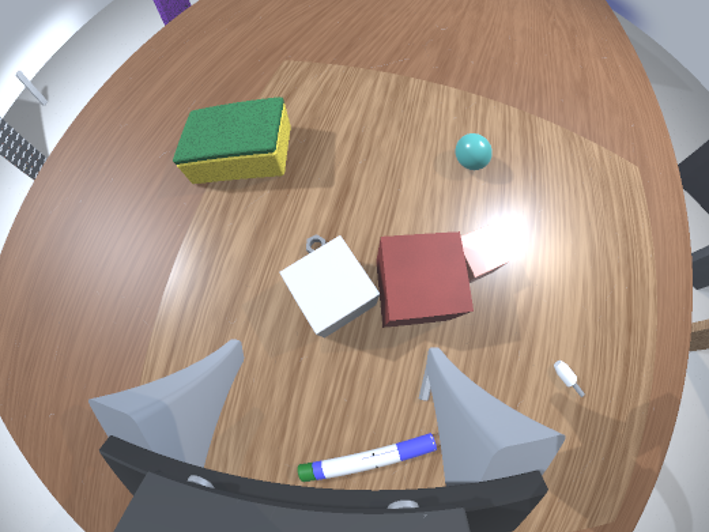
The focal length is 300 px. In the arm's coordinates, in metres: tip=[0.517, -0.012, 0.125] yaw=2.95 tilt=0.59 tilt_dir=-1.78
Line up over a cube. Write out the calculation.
Cube: pixel (331, 287)
Spot straight below the gripper: (345, 354)
Error right in the picture: about -0.007 m
Error up in the picture: about 0.036 m
Picture right, in the arm's axes = (cos(yaw), sin(yaw)) = (cos(2.95), sin(2.95)) = (-0.982, 0.190)
Picture up, in the arm's axes = (-sin(yaw), cos(yaw)) = (-0.190, -0.982)
Move = error right * picture right + error up * picture up = -0.007 * (-0.982, 0.190) + 0.036 * (-0.190, -0.982) = (0.000, -0.037) m
Target = tip + move = (0.517, -0.012) + (0.000, -0.037) = (0.517, -0.049) m
Distance to move = sqrt(0.000^2 + (-0.037)^2) = 0.037 m
Already lined up (within 0.02 m)? 0.037 >= 0.02, so no
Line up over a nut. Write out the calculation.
Nut: pixel (312, 241)
Spot straight below the gripper: (345, 354)
Error right in the picture: about -0.026 m
Error up in the picture: about 0.076 m
Picture right, in the arm's axes = (cos(yaw), sin(yaw)) = (cos(2.95), sin(2.95)) = (-0.982, 0.190)
Picture up, in the arm's axes = (-sin(yaw), cos(yaw)) = (-0.190, -0.982)
Move = error right * picture right + error up * picture up = -0.026 * (-0.982, 0.190) + 0.076 * (-0.190, -0.982) = (0.011, -0.080) m
Target = tip + move = (0.517, -0.012) + (0.011, -0.080) = (0.528, -0.092) m
Distance to move = sqrt(0.011^2 + (-0.080)^2) = 0.081 m
Already lined up (within 0.02 m)? 0.081 >= 0.02, so no
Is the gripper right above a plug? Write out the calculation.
Plug: pixel (568, 376)
Spot straight below the gripper: (345, 354)
Error right in the picture: about 0.162 m
Error up in the picture: about -0.023 m
Picture right, in the arm's axes = (cos(yaw), sin(yaw)) = (cos(2.95), sin(2.95)) = (-0.982, 0.190)
Picture up, in the arm's axes = (-sin(yaw), cos(yaw)) = (-0.190, -0.982)
Move = error right * picture right + error up * picture up = 0.162 * (-0.982, 0.190) + (-0.023) * (-0.190, -0.982) = (-0.155, 0.053) m
Target = tip + move = (0.517, -0.012) + (-0.155, 0.053) = (0.362, 0.041) m
Distance to move = sqrt((-0.155)^2 + 0.053^2) = 0.164 m
Lined up (within 0.02 m)? 0.164 >= 0.02, so no
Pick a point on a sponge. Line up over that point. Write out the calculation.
Sponge: pixel (234, 142)
Spot straight below the gripper: (345, 354)
Error right in the picture: about -0.086 m
Error up in the picture: about 0.140 m
Picture right, in the arm's axes = (cos(yaw), sin(yaw)) = (cos(2.95), sin(2.95)) = (-0.982, 0.190)
Picture up, in the arm's axes = (-sin(yaw), cos(yaw)) = (-0.190, -0.982)
Move = error right * picture right + error up * picture up = -0.086 * (-0.982, 0.190) + 0.140 * (-0.190, -0.982) = (0.058, -0.154) m
Target = tip + move = (0.517, -0.012) + (0.058, -0.154) = (0.575, -0.166) m
Distance to move = sqrt(0.058^2 + (-0.154)^2) = 0.165 m
Already lined up (within 0.02 m)? 0.165 >= 0.02, so no
